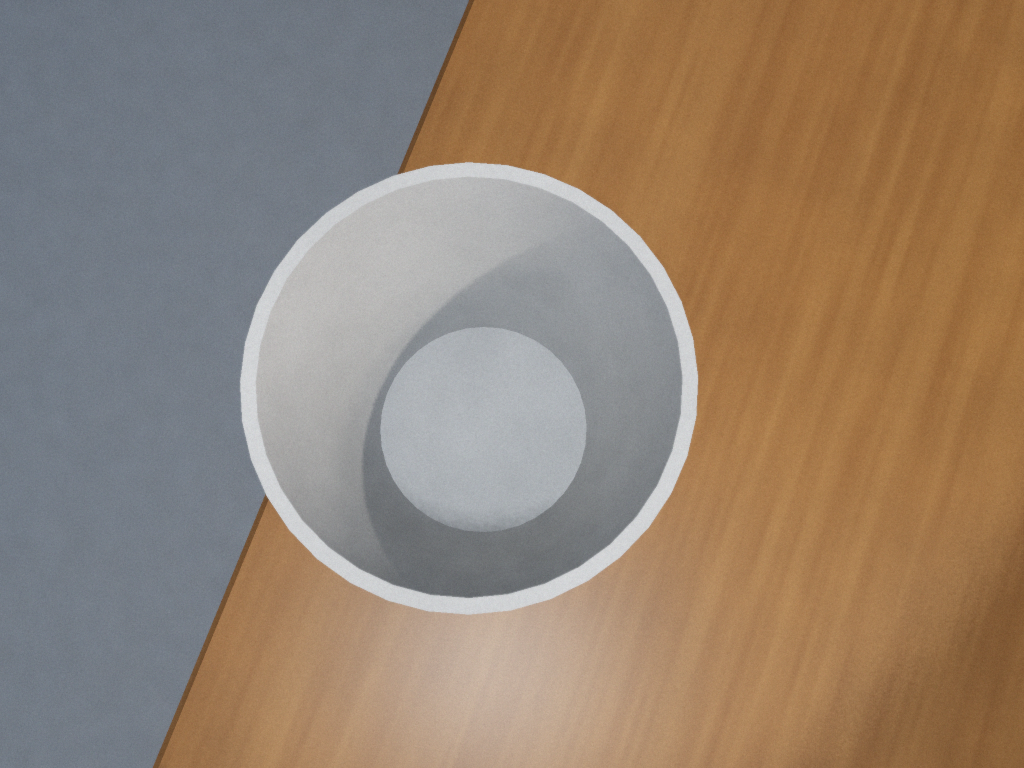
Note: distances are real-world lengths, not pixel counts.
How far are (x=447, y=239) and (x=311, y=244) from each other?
0.037 metres

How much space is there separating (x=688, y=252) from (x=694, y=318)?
0.019 meters

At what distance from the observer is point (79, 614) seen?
108.7 centimetres

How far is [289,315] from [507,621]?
109 millimetres

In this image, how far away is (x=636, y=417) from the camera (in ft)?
0.716

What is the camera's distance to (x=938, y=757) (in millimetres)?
255

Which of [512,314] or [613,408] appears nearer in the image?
[613,408]

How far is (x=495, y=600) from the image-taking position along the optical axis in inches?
7.18

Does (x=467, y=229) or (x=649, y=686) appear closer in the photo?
(x=467, y=229)

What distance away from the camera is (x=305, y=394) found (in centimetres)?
21.4

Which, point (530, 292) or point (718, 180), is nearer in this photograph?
point (530, 292)

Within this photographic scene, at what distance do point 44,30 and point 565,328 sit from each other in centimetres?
120.0

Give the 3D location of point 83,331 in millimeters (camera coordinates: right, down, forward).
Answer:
(-502, -61, 1140)

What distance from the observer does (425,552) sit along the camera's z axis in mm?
220

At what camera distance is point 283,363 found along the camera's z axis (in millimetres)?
202

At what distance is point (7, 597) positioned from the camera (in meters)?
1.091

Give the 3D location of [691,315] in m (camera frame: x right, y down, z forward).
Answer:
(0.051, -0.019, 0.275)

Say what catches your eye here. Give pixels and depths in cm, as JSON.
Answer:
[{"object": "cup", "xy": [469, 388], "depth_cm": 26.8}]
